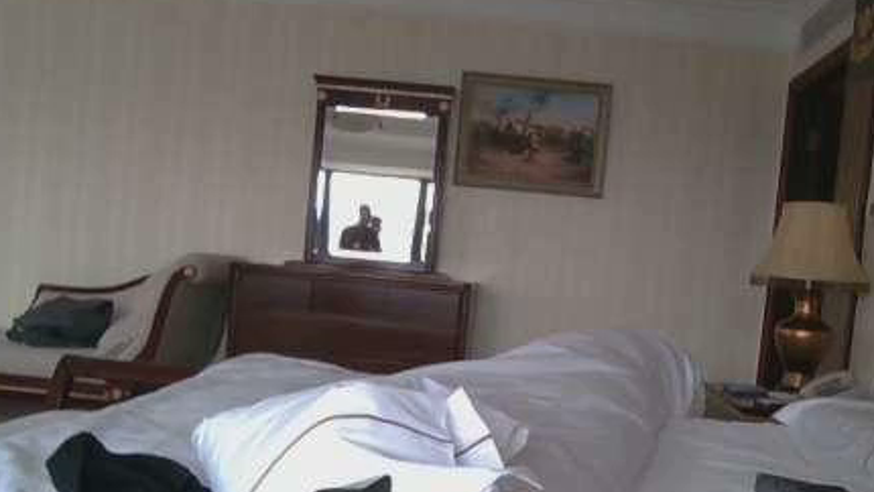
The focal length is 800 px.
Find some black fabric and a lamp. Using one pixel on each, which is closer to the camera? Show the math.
Black fabric: at (66, 322), depth ≈ 375.1 cm
Lamp: at (809, 251), depth ≈ 291.9 cm
Compare the depths: 291.9 < 375.1
Closer to the camera: lamp
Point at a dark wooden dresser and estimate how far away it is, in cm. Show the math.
Pixel: (381, 322)
Edges: (231, 308), (466, 329)
Size in the image = √((466 − 231)² + (329 − 308)²) = 236 px
Actual size ≈ 113.4 cm
Distance = focal length × actual size / size in the image = 800 × 113.4 / 236 = 384.4 cm
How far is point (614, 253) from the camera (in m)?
4.323
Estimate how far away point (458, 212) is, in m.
4.310
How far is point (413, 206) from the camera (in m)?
4.270
